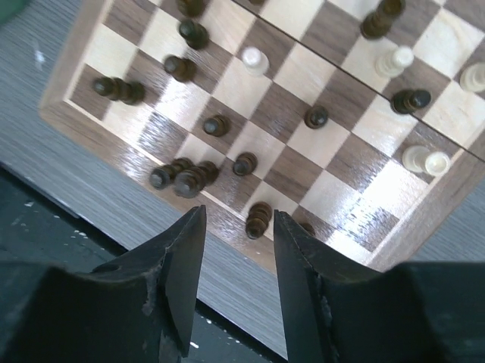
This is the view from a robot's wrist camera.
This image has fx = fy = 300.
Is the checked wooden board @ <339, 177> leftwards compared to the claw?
nope
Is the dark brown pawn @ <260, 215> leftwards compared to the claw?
nope
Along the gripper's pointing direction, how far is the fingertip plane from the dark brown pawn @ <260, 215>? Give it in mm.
24 mm
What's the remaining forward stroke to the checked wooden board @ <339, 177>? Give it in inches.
1.9 in
